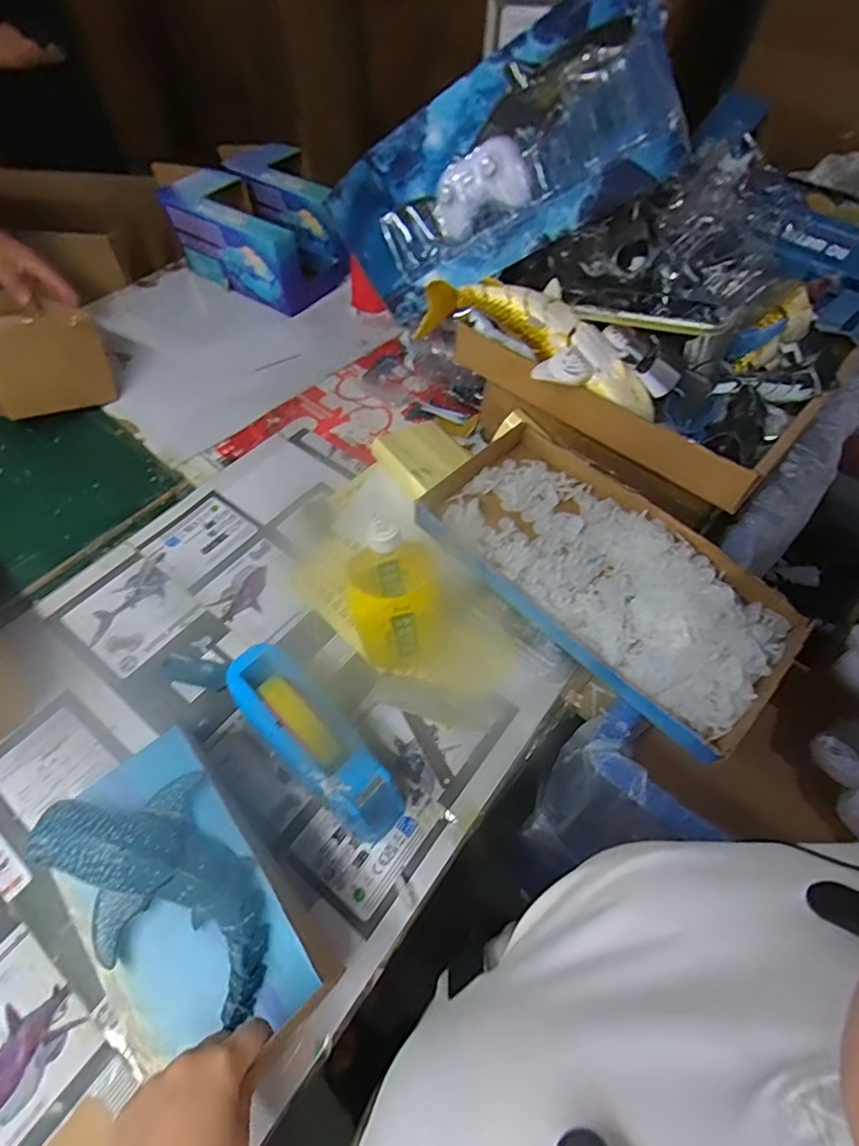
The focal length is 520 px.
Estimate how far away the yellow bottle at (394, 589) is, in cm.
55.0
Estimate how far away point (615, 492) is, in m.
0.52
